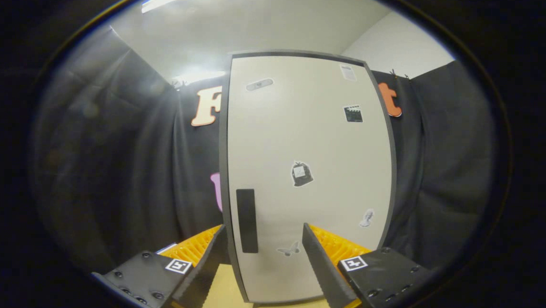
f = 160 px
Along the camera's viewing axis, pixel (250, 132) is 10.5 inches out.
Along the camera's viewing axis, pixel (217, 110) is 32.4 inches out.
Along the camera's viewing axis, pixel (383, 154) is 10.5 inches out.
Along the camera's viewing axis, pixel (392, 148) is 10.5 inches out.
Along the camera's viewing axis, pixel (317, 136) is 10.5 inches out.
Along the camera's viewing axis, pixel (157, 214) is 24.1 inches out.
